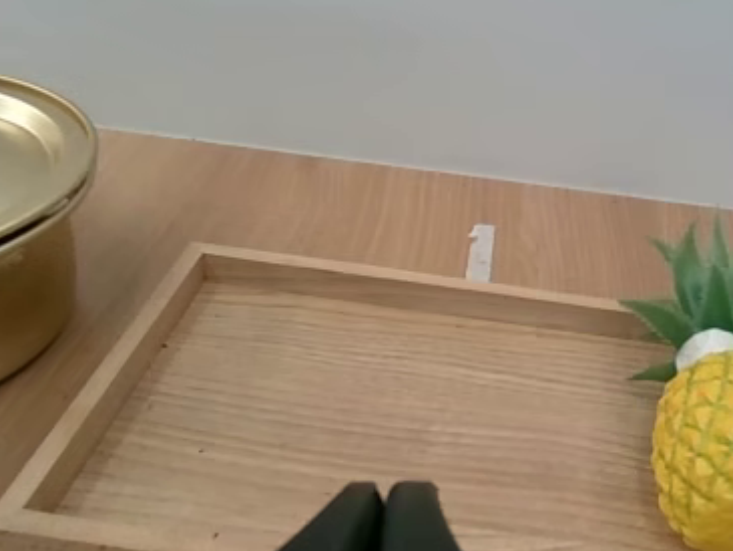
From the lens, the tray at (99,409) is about 281 mm away.
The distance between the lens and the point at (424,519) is 105 mm.
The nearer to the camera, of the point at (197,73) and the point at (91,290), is the point at (91,290).
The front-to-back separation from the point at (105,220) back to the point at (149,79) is 66 mm.
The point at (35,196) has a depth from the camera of 294 mm.
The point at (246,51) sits 468 mm from the camera.
